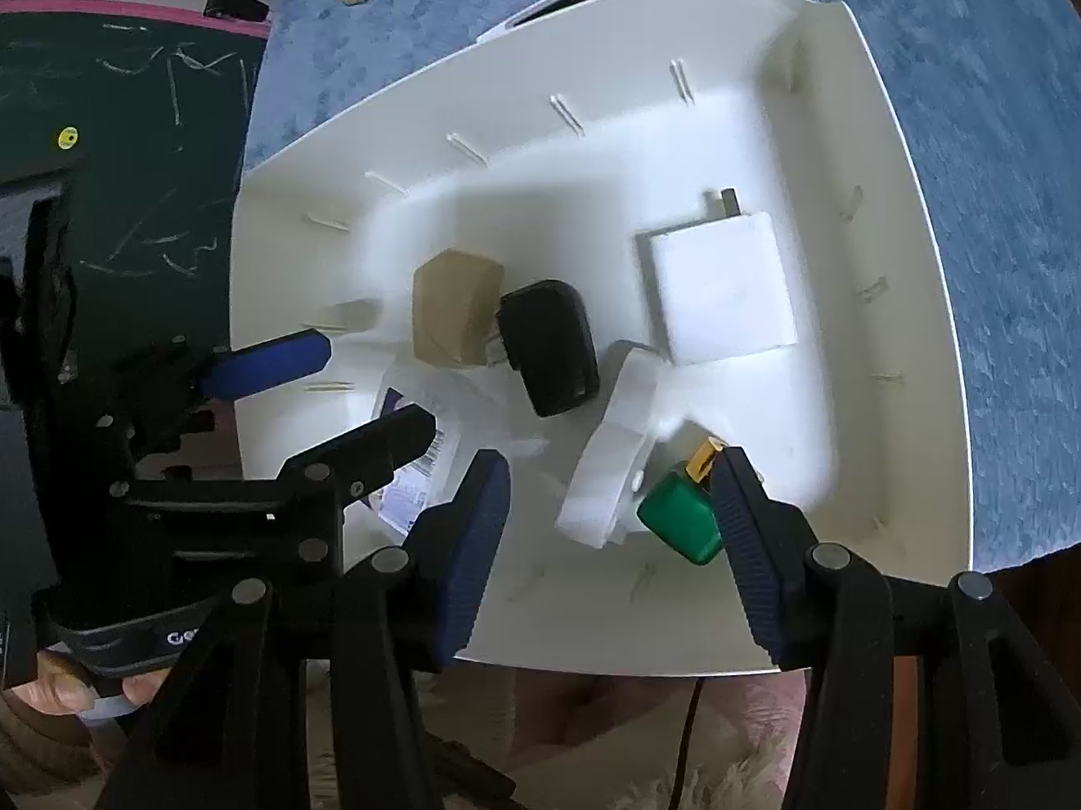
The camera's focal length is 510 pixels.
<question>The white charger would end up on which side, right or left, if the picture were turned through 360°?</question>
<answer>right</answer>
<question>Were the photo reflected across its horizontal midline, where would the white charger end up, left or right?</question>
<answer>right</answer>
